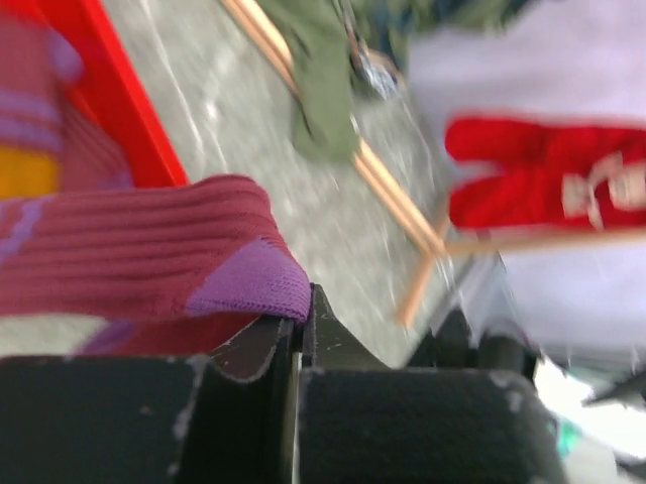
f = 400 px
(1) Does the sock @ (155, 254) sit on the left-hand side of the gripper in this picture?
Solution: yes
